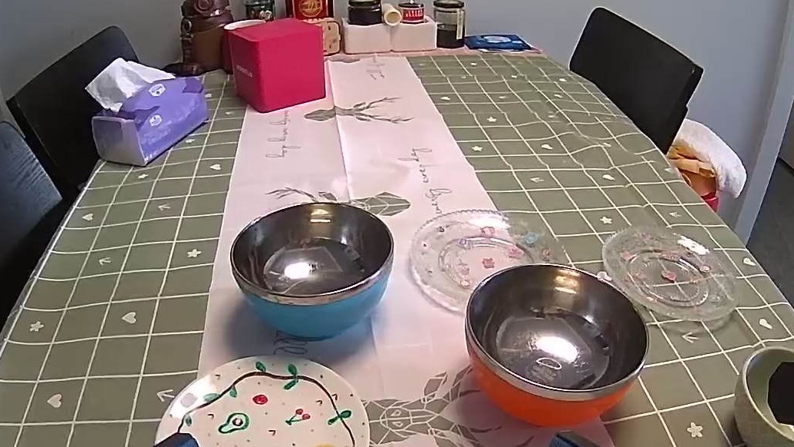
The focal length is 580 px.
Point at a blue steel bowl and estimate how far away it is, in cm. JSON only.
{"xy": [313, 266], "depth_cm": 47.5}
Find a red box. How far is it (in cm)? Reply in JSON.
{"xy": [275, 57], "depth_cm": 80.8}
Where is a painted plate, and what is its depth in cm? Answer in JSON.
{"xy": [278, 428], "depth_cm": 39.5}
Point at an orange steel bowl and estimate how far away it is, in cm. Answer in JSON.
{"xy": [555, 342], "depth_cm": 40.6}
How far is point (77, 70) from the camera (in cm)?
79.7
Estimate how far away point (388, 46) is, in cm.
108.8
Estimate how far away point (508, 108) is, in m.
0.856
